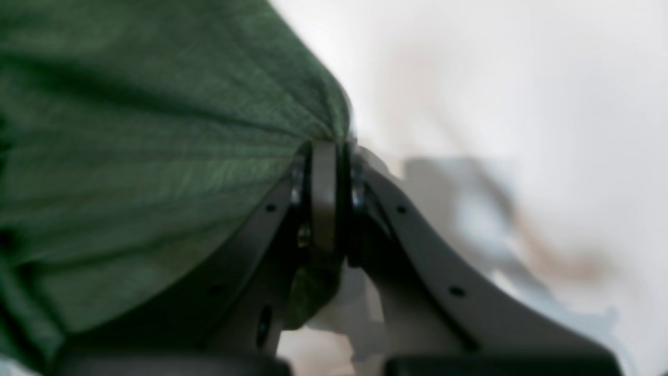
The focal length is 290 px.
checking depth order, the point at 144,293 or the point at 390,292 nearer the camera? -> The point at 390,292.
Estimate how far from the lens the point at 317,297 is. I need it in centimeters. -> 12.6 cm.
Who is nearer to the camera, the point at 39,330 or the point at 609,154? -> The point at 609,154.
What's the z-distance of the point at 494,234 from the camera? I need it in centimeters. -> 11.4 cm.
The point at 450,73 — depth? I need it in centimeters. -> 10.4 cm.
